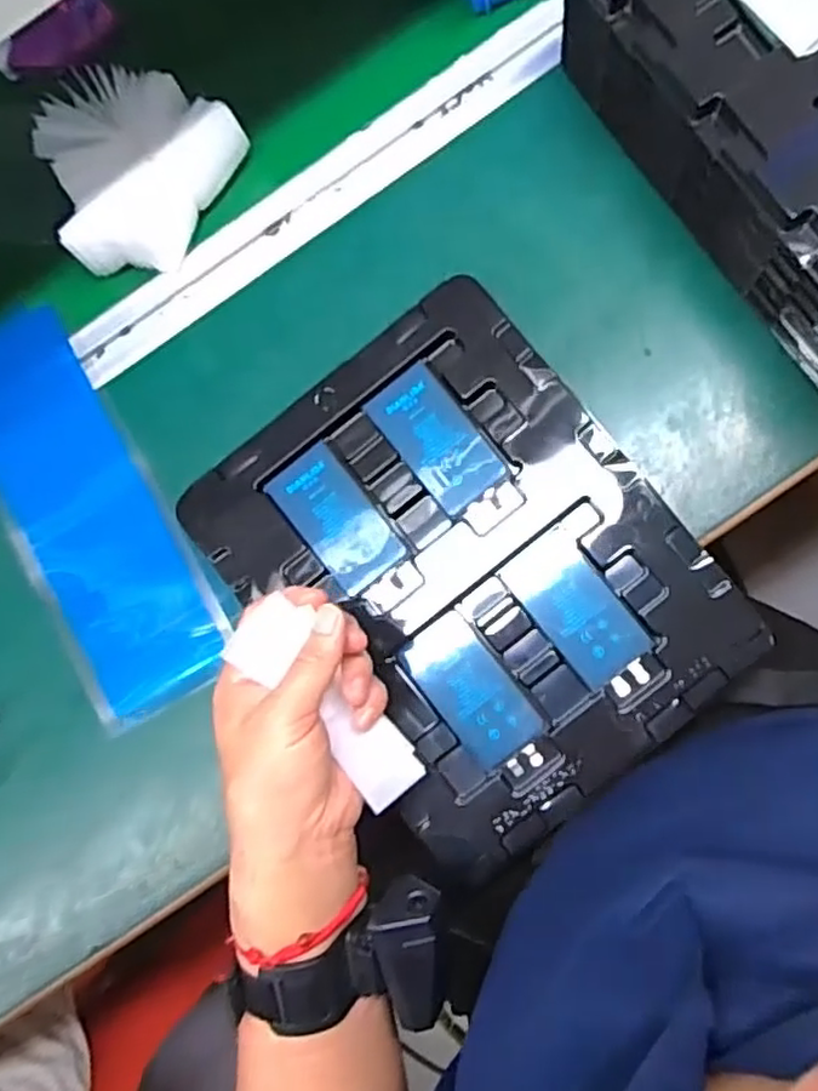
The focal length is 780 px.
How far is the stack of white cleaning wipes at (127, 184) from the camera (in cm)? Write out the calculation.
Endpoints: (33, 148), (250, 148)
Actual size ≈ 13.4 cm
Apparent size = 250 - 33 = 217 px
Distance = focal length × actual size / apparent size = 780 × 13.4 / 217 = 48.2 cm
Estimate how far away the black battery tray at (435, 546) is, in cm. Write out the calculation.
Endpoints: (305, 393), (616, 778)
Actual size ≈ 28.2 cm
Apparent size = √((616 - 305)² + (778 - 393)²) = 495 px
Distance = focal length × actual size / apparent size = 780 × 28.2 / 495 = 44.4 cm
